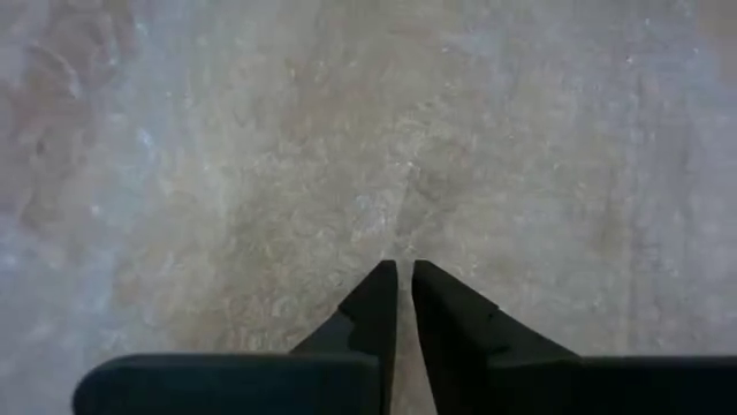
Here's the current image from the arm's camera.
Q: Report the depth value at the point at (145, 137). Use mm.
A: Approximately 106 millimeters.
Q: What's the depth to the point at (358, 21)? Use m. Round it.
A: Approximately 0.14 meters.
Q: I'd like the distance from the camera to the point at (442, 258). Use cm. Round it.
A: Approximately 12 centimeters.
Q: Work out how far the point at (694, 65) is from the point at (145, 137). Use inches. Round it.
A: Approximately 10 inches.
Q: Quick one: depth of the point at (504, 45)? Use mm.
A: Approximately 152 millimeters.
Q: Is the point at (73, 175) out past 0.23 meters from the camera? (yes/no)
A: No.
